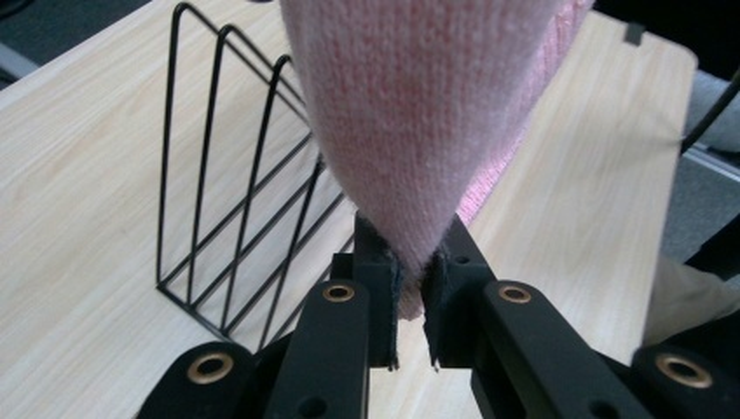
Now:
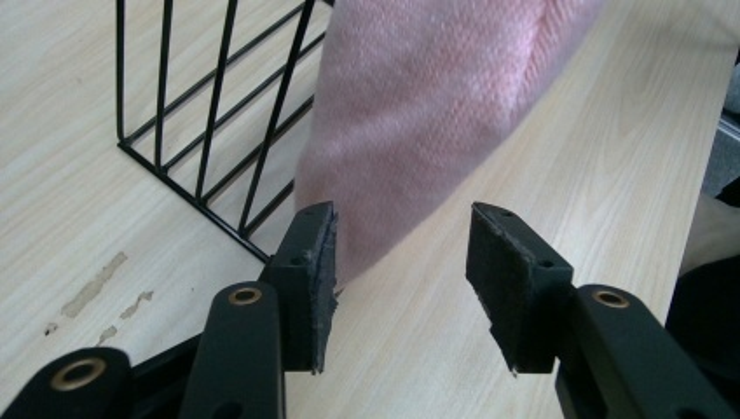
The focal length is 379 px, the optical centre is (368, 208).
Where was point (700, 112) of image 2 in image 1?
[649, 205]
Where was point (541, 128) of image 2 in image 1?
[509, 235]
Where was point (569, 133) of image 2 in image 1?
[534, 237]
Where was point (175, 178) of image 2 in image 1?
[203, 312]
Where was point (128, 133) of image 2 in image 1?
[164, 275]
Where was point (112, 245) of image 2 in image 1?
[155, 376]
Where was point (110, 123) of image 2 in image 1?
[151, 265]
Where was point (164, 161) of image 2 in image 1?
[195, 297]
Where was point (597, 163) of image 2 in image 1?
[560, 263]
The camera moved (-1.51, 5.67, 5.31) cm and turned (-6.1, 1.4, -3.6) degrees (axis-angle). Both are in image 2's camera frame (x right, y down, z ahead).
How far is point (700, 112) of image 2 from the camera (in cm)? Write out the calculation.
Match in image 1: (649, 205)
Lens distortion: small
Corrected for the turn = (649, 205) rotated by (6.1, -1.4, 3.6) degrees = (637, 182)
Shift in y = 182 − 112 = 70 px
Pixels from centre = 182 − 208 = -26 px
Depth = (focal length × move down − pixels from centre × move ahead) / shift = (379 × 5.67 − (-26) × 5.31) / 70 = (2148.93 − (-138.06)) / 70 = 2286.99 / 70 = 32.7 cm
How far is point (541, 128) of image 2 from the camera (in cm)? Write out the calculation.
Match in image 1: (509, 235)
Lens distortion: small
Corrected for the turn = (509, 235) rotated by (6.1, -1.4, 3.6) degrees = (497, 203)
Shift in y = 203 − 128 = 75 px
Pixels from centre = 203 − 208 = -5 px
Depth = (focal length × move down − pixels from centre × move ahead) / shift = (379 × 5.67 − (-5) × 5.31) / 75 = (2148.93 − (-26.55)) / 75 = 2175.48 / 75 = 29.0 cm
